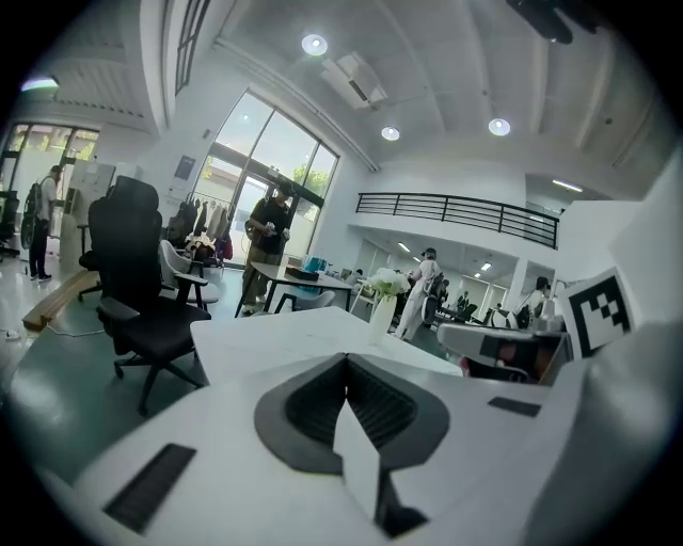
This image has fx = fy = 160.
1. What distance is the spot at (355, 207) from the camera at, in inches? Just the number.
212.6
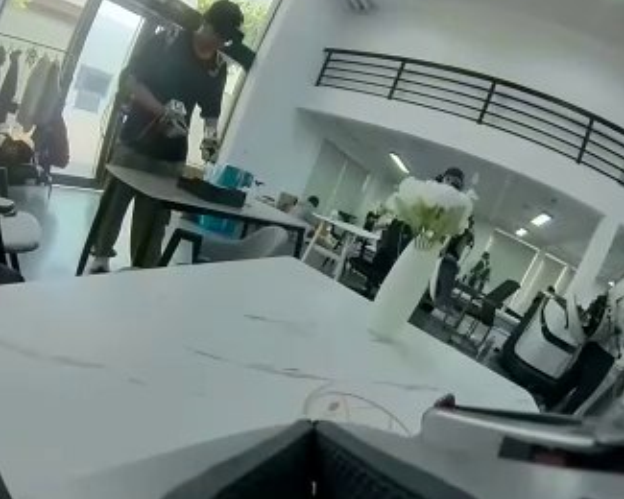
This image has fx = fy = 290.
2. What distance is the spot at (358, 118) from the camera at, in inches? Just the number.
174.7
